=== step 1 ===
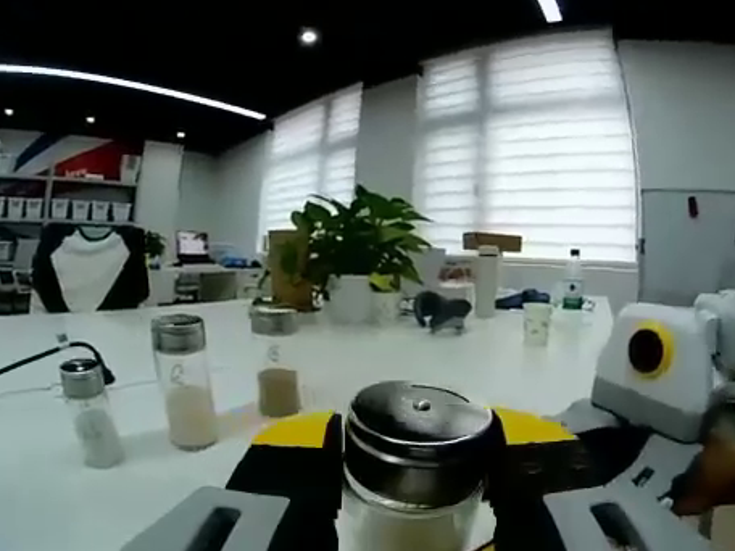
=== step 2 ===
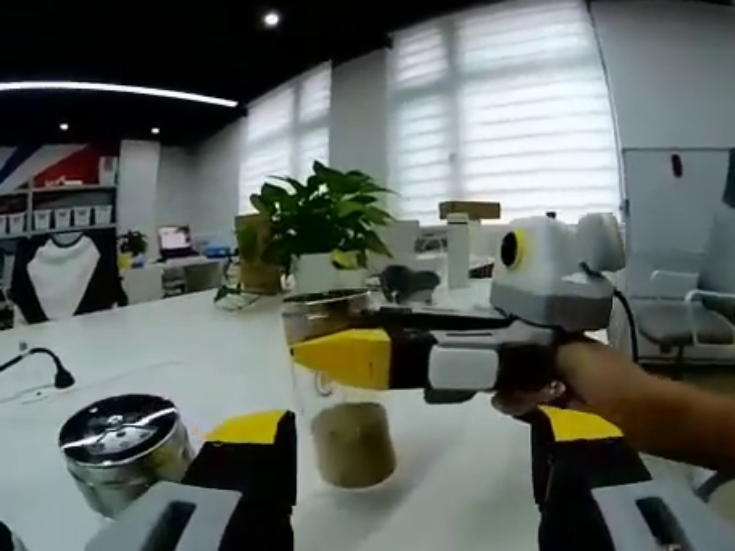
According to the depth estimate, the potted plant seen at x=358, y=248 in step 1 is eighty-five centimetres from the camera.
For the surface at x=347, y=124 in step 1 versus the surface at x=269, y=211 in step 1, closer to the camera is the surface at x=347, y=124 in step 1.
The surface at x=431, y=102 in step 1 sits two hundred fifty-four centimetres from the camera.
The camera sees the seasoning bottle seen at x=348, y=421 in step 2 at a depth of seventeen centimetres.
